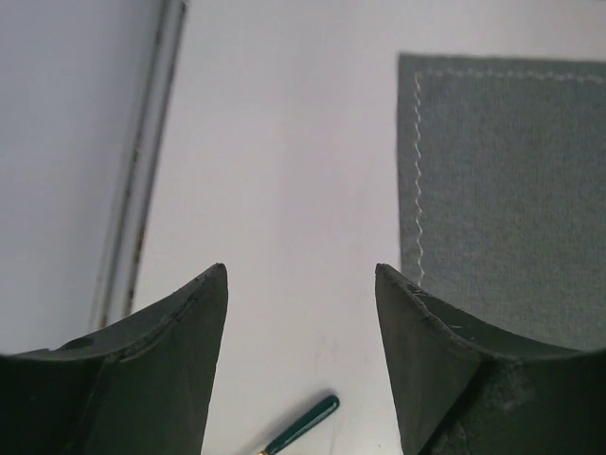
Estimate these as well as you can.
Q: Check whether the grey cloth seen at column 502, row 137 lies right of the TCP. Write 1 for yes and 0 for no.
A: 1
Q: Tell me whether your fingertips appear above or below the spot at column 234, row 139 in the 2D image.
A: below
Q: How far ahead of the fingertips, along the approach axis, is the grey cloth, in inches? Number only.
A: 10.2
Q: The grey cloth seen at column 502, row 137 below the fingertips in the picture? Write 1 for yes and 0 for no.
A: 0
